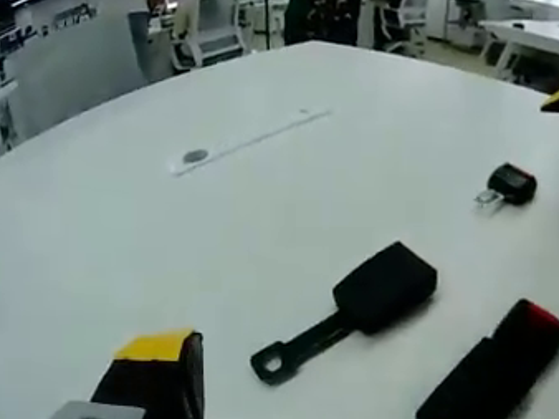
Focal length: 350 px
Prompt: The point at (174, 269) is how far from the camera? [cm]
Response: Roughly 34 centimeters from the viewpoint.

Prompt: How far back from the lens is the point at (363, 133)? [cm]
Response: Maybe 51 centimeters.

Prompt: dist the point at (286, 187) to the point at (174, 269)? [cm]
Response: They're about 17 centimeters apart.

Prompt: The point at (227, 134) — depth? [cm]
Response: About 57 centimeters.

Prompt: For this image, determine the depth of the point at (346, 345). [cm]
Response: Approximately 25 centimeters.

